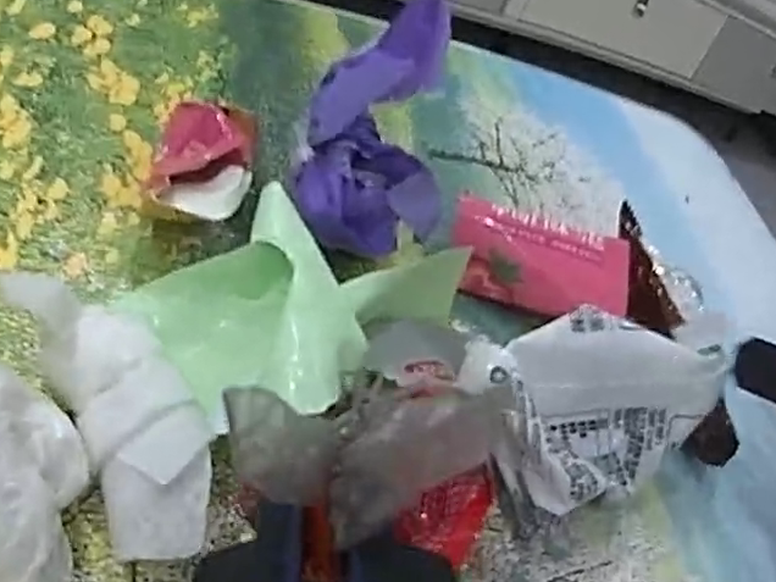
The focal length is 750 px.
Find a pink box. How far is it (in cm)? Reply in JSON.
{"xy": [532, 251], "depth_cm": 26.4}
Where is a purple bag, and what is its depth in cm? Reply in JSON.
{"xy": [373, 142], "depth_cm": 25.0}
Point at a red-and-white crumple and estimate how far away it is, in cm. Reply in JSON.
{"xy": [203, 166], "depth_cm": 24.6}
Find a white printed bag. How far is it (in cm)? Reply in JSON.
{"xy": [593, 410], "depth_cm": 21.2}
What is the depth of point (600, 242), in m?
0.27
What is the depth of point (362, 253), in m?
0.26
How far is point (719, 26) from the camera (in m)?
1.60
